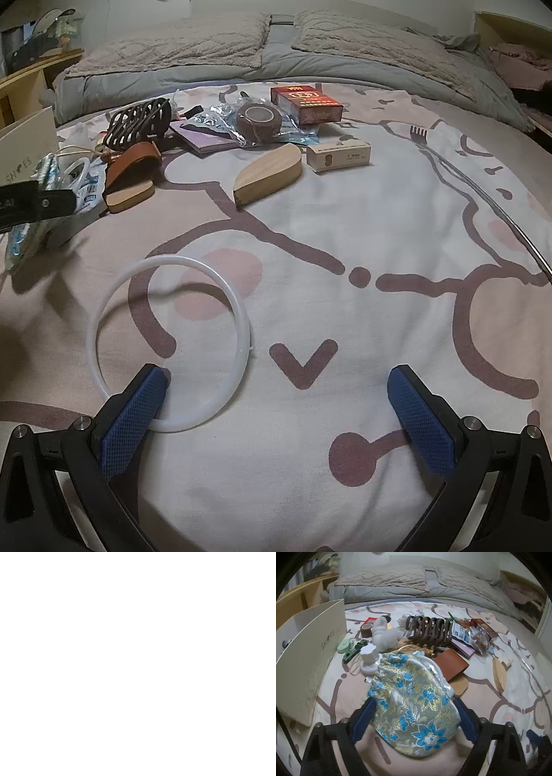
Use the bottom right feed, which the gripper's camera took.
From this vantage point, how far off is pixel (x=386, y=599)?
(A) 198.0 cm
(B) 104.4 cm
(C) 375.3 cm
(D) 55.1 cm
(D)
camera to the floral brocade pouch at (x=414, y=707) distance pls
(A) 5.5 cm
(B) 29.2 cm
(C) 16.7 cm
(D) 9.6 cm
(D)
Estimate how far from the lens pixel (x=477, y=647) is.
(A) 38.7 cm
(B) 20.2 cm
(B)
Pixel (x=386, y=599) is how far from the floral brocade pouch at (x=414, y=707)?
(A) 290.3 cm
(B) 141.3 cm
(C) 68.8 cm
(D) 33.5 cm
(C)
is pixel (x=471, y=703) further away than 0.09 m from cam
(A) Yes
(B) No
(A)
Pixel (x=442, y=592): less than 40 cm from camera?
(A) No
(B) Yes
(A)
